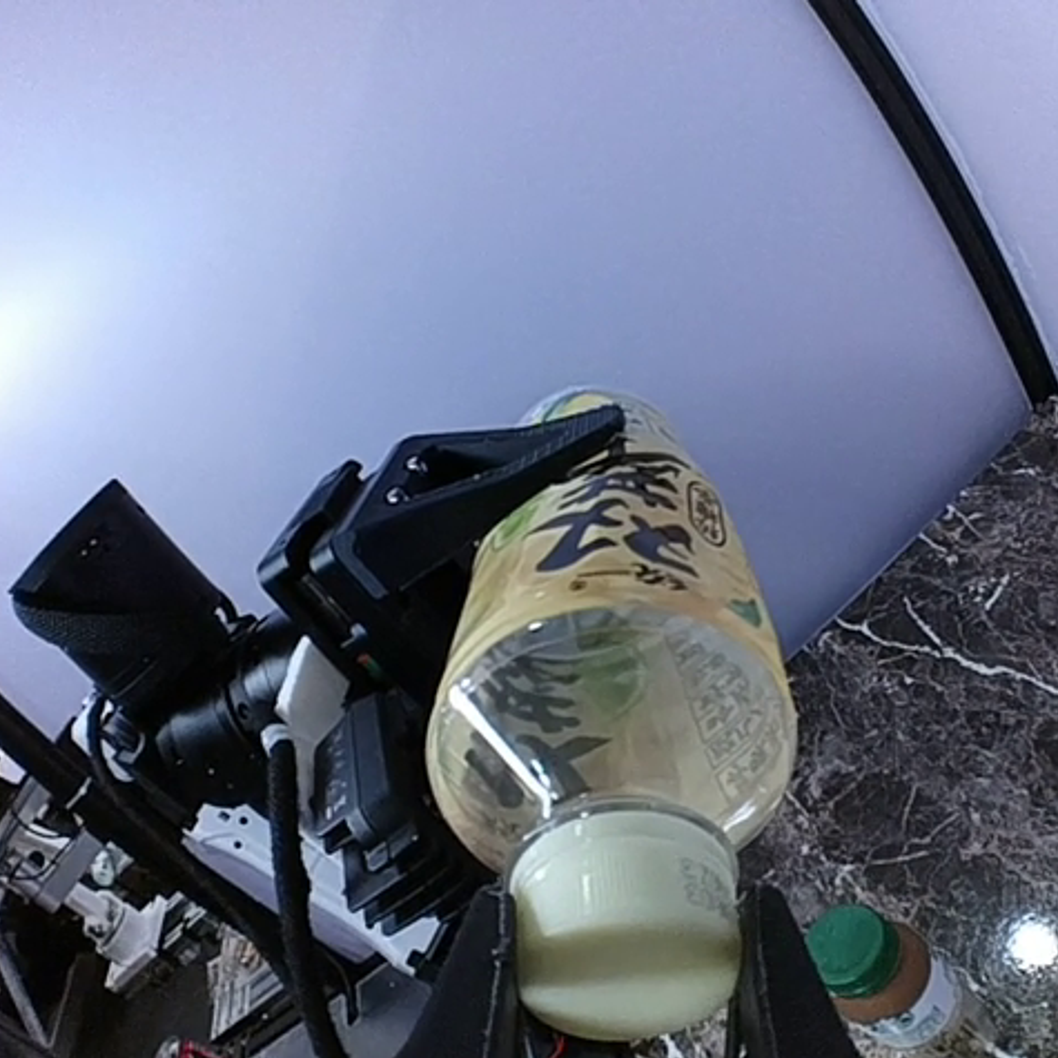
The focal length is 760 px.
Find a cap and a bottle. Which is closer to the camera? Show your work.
Cap: at (854, 945), depth ~ 27.7 cm
Bottle: at (611, 733), depth ~ 11.2 cm
Depths: 11.2 < 27.7
Closer to the camera: bottle
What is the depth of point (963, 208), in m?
0.664
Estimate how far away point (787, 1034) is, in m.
0.061
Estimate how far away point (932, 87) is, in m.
0.590
